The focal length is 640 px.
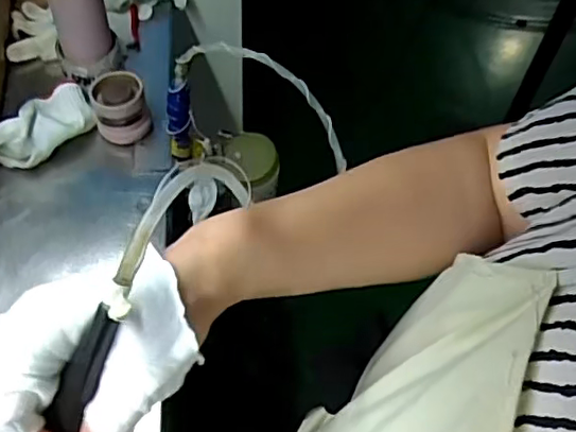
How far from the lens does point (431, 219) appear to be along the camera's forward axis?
1.129ft

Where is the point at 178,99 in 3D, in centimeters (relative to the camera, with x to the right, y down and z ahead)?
(-12.1, -12.9, 70.6)

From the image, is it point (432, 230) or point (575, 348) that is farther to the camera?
point (432, 230)

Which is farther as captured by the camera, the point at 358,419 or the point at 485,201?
the point at 485,201

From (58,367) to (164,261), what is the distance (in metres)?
0.061

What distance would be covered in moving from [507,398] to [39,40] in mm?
852

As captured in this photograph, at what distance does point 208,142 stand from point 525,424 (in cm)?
72.2

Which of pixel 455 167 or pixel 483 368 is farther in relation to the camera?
pixel 455 167

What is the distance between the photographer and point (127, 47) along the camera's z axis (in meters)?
0.920

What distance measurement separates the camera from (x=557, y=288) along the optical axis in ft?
0.806

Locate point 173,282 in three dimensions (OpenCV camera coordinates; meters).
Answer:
(-0.050, 0.029, 0.275)

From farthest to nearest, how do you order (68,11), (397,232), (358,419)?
1. (68,11)
2. (397,232)
3. (358,419)

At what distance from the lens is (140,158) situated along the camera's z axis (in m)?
0.828

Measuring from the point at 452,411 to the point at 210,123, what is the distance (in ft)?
3.402

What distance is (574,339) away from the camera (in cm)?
22.9

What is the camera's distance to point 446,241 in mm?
351

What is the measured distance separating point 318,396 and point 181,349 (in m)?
1.040

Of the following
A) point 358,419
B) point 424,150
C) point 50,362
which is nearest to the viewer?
point 50,362

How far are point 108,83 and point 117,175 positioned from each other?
0.392 ft

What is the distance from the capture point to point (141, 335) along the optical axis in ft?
0.845

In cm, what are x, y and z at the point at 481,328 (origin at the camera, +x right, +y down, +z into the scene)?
(8.0, 4.7, 26.3)

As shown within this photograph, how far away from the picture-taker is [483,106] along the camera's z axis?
1998 millimetres

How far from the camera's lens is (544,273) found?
0.252 metres
